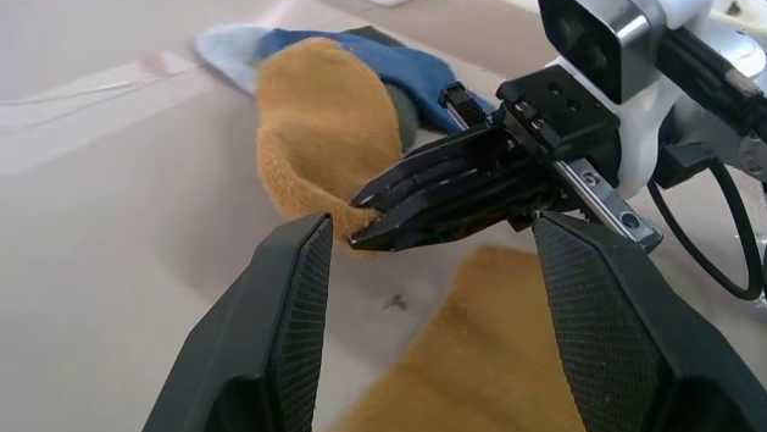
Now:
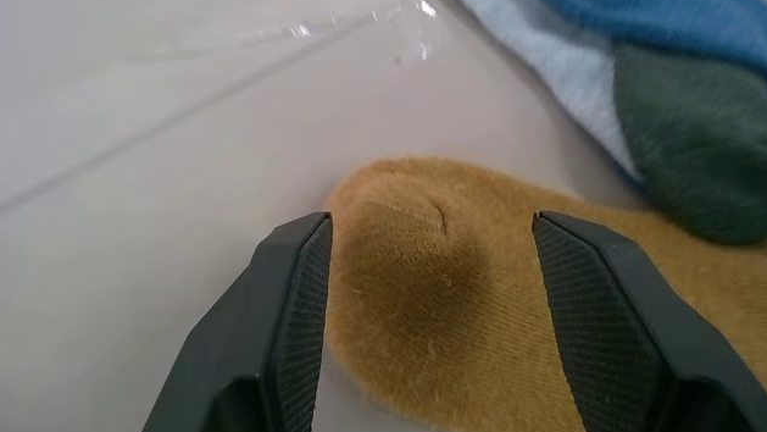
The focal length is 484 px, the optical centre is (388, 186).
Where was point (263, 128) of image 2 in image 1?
[76, 131]
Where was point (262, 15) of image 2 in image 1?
[85, 84]
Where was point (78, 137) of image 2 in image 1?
out of view
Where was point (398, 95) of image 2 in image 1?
[165, 114]
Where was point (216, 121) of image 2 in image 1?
[47, 130]
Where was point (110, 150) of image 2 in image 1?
out of view
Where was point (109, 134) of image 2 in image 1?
out of view
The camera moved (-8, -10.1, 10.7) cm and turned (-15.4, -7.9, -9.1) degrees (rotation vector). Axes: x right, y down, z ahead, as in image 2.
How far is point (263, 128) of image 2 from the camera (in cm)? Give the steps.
Match in image 1: (76, 131)
Lens distortion: small
Corrected for the turn = (76, 131) rotated by (15.4, 7.9, 9.1) degrees = (165, -44)
Disparity in y = -44 - 128 = -172 px
Pixels from centre = -44 - 186 = -230 px
Depth = (focal length * move down - pixels from centre * move ahead) / disparity = (484 * (-10.1) - (-230) * 10.7) / (-172) = (-4888.4 - (-2461)) / (-172) = -2427.4 / (-172) = 14.1 cm
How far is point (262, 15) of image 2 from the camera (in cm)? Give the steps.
Match in image 1: (85, 84)
Lens distortion: small
Corrected for the turn = (85, 84) rotated by (15.4, 7.9, 9.1) degrees = (175, -95)
Disparity in y = -95 - 15 = -110 px
Pixels from centre = -95 - 186 = -281 px
Depth = (focal length * move down - pixels from centre * move ahead) / disparity = (484 * (-10.1) - (-281) * 10.7) / (-110) = (-4888.4 - (-3006.7)) / (-110) = -1881.7 / (-110) = 17.1 cm
